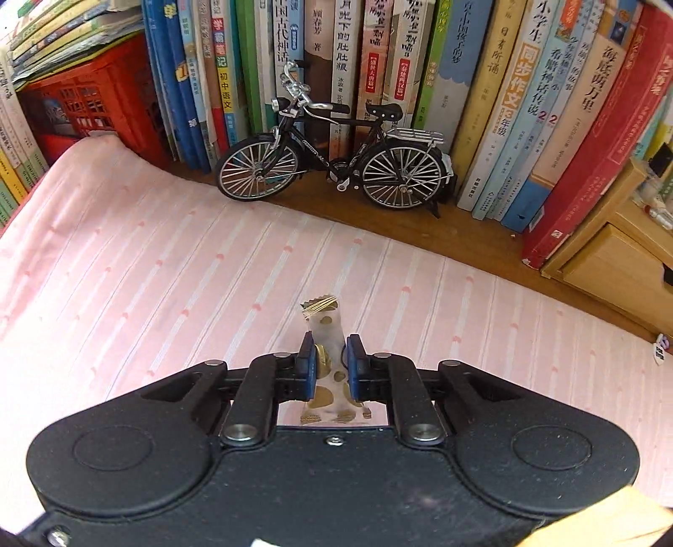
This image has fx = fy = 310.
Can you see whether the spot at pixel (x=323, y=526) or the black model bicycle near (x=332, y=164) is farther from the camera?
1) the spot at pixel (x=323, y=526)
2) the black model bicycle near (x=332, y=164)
2) the black model bicycle near (x=332, y=164)
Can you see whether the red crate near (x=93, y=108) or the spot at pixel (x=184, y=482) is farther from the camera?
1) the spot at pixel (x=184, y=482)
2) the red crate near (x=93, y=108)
2) the red crate near (x=93, y=108)
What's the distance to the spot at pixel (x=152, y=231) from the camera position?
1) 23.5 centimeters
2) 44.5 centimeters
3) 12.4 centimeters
1) 23.5 centimeters
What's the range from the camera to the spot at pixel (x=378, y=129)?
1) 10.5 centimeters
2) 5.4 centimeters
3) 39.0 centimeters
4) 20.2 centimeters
4) 20.2 centimeters
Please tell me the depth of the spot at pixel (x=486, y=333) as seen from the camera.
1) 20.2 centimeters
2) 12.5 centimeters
1) 20.2 centimeters
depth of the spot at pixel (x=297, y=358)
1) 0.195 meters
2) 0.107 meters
2) 0.107 meters
